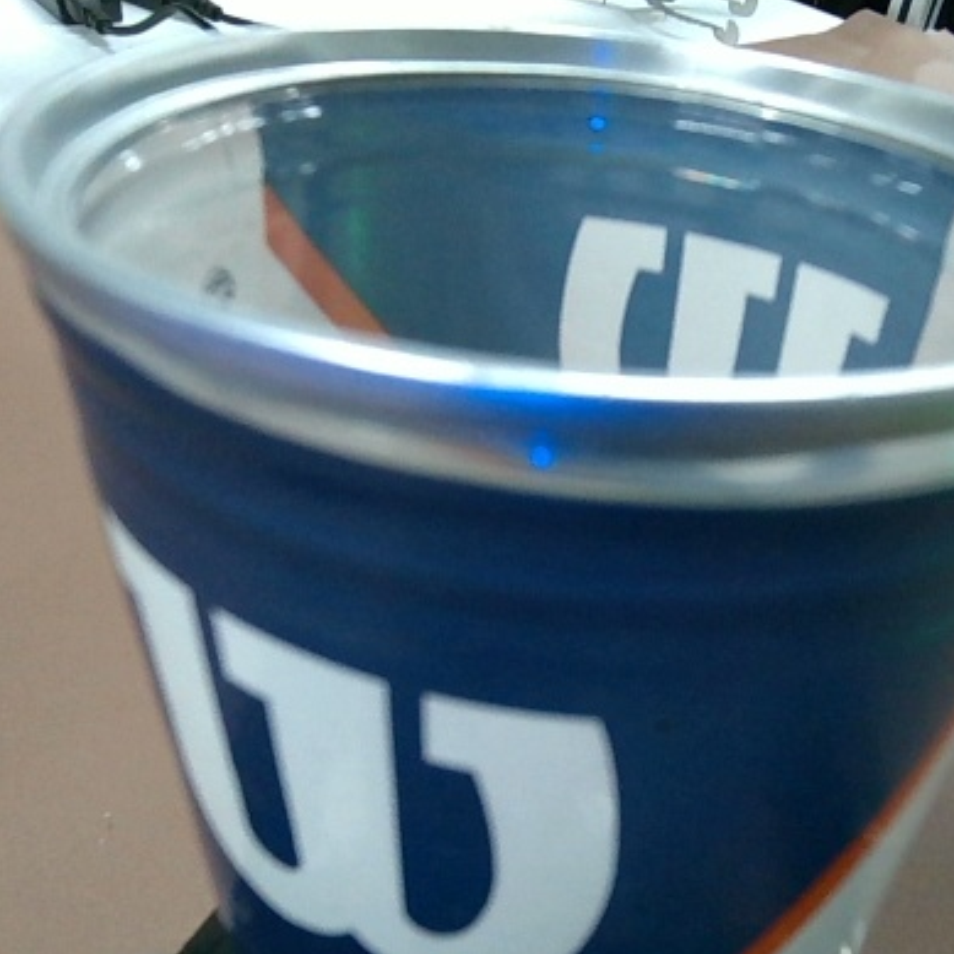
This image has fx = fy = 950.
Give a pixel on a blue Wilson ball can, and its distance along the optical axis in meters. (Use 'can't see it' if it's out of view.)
(538, 638), 0.073 m

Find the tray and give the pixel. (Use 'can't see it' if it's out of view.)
can't see it

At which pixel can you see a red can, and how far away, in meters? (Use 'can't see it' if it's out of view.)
can't see it

